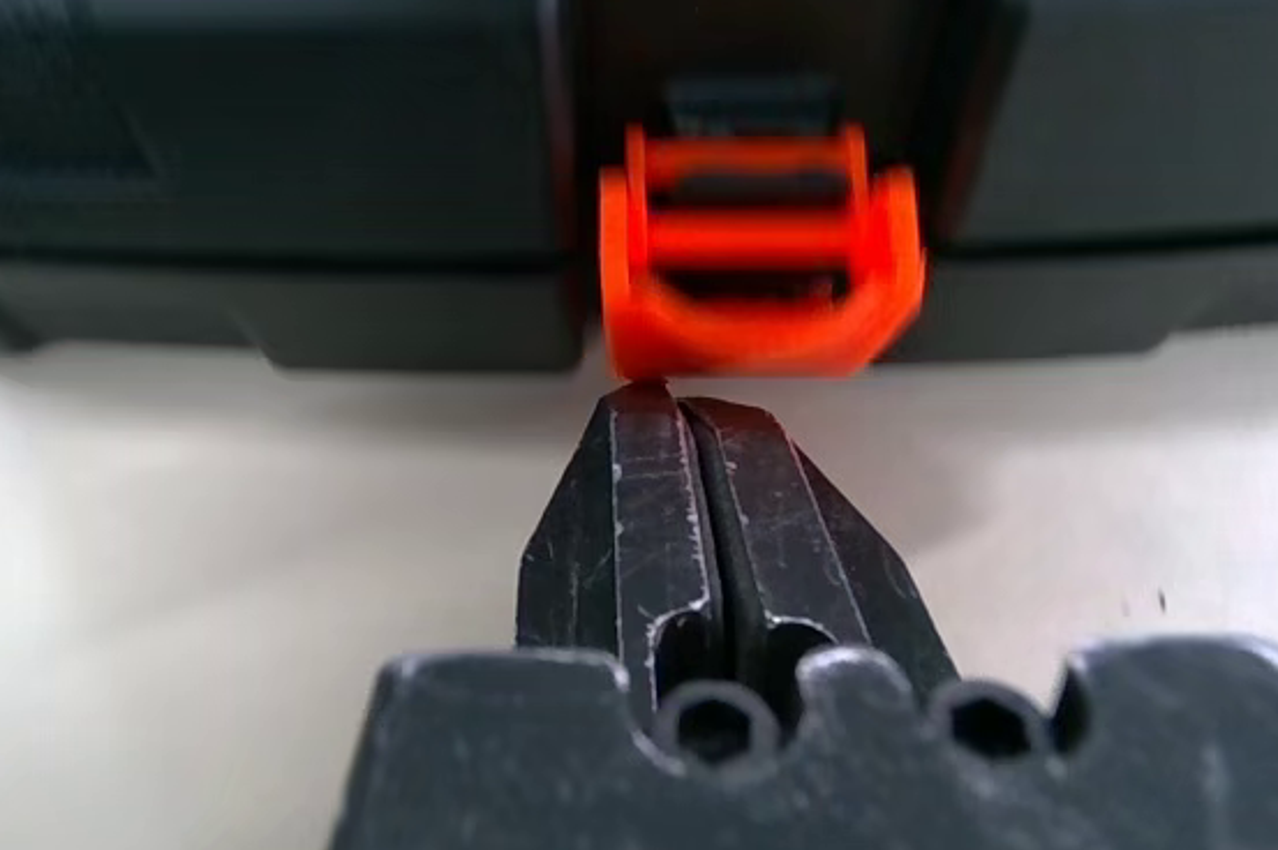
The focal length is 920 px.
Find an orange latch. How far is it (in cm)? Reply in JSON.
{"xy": [812, 266], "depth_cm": 8.0}
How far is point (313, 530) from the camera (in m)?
0.104
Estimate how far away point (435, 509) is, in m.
0.104
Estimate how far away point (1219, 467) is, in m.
0.108
